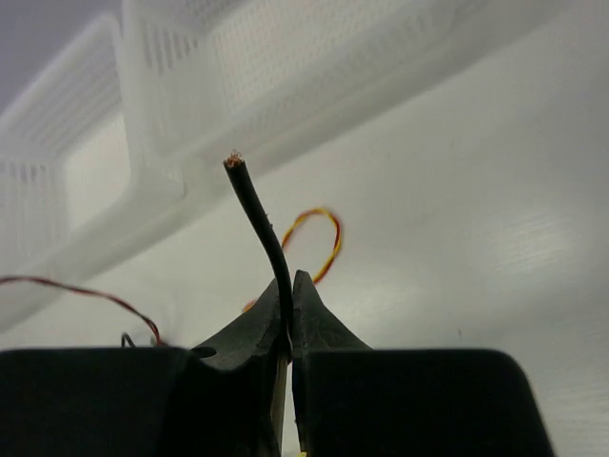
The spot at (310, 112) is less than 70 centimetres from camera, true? Yep.
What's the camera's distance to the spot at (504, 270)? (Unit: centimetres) Approx. 30.2 centimetres.
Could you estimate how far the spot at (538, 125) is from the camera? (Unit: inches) Approx. 11.9 inches.
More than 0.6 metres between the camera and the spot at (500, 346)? Nope.
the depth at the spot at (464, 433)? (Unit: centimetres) Approx. 2.9 centimetres.
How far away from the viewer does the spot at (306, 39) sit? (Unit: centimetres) Approx. 42.4 centimetres.
